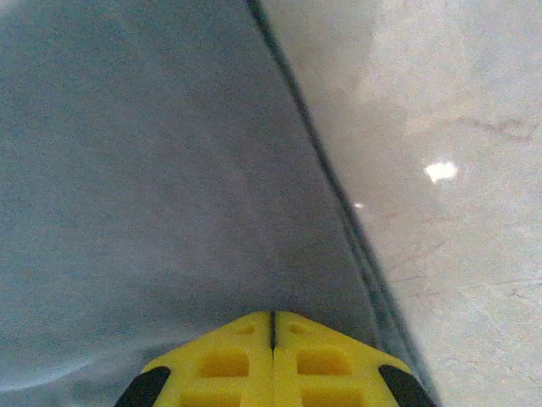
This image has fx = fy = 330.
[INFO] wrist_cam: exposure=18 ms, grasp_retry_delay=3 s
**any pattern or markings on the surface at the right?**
It's a pale, glossy, stone-like surface with faint marble-style veins.

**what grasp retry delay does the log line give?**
3 s

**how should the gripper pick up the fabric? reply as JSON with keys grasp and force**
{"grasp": "pinch a fold near the edge", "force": "gentle"}

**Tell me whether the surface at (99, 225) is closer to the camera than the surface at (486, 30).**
no

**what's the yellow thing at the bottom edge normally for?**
It's the gripper's fingers, used for grasping and holding objects.

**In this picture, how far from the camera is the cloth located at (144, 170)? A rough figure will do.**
8cm

